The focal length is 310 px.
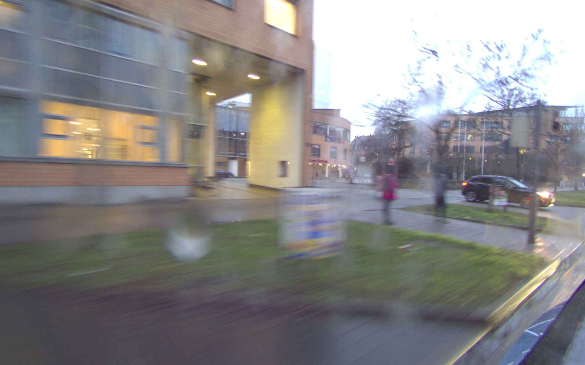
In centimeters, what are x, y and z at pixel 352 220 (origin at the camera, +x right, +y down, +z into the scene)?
(174, 105, 888)

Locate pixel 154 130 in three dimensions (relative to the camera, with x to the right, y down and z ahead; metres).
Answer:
(-5.16, -1.86, 11.37)

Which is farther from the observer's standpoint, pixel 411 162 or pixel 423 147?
pixel 411 162

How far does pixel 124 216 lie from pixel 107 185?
3161 millimetres

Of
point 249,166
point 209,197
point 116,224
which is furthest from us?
point 249,166

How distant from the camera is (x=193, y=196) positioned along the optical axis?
43.5 feet

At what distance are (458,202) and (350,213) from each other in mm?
8022

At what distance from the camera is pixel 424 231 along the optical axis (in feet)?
24.0

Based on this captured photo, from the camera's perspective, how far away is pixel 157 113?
1126cm

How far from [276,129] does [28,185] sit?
11.9 meters

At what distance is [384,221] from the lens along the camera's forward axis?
9.17 m

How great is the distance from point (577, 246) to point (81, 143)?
14.2m

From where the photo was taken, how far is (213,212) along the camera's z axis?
9.34 meters

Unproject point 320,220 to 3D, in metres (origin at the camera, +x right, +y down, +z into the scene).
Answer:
(0.77, 1.03, 8.58)

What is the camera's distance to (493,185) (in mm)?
13102

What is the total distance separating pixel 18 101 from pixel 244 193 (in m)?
9.12

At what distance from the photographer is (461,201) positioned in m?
16.8

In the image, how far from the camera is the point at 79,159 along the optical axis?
9.90 meters

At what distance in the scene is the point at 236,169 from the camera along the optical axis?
53611mm

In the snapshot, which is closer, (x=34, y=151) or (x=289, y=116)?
(x=34, y=151)

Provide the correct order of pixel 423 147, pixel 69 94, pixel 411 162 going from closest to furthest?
pixel 69 94, pixel 423 147, pixel 411 162

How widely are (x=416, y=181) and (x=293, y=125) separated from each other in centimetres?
2041

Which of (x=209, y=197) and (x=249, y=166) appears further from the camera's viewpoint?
(x=249, y=166)
